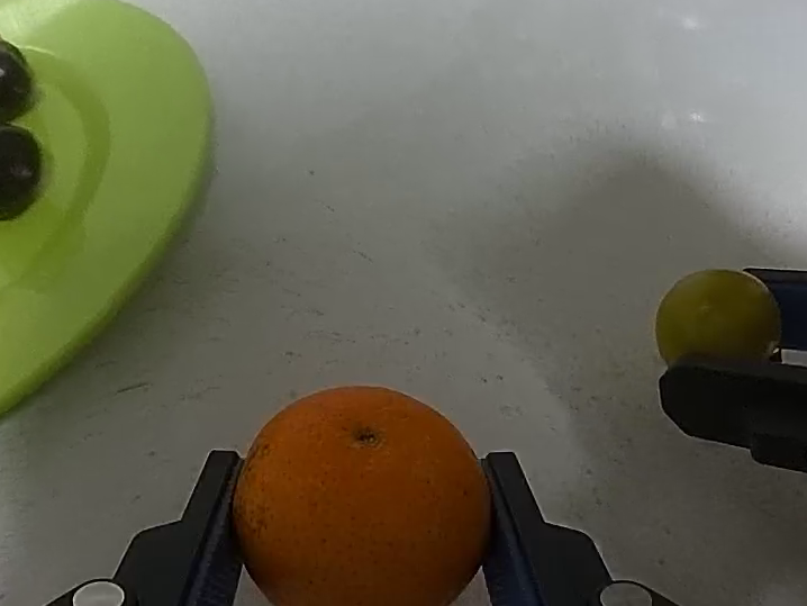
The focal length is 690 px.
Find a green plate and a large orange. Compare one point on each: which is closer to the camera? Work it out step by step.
Green plate: at (9, 299), depth ~ 16.4 cm
Large orange: at (359, 503), depth ~ 9.5 cm
Compare the depths: 9.5 < 16.4
Closer: large orange
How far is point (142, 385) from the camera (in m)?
0.162
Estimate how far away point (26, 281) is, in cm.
16.9
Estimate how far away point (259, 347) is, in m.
0.171
